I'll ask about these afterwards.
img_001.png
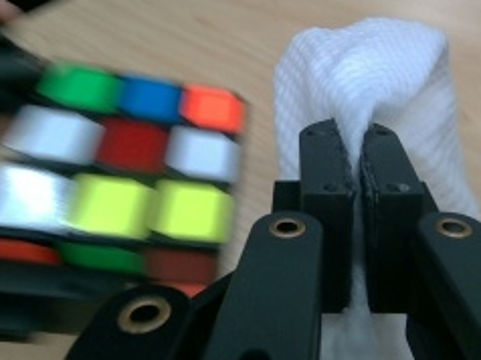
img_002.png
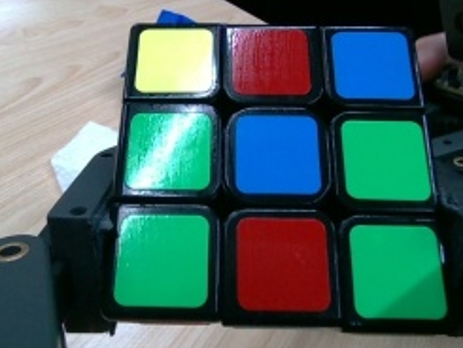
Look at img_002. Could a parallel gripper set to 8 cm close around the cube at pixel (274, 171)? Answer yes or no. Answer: yes
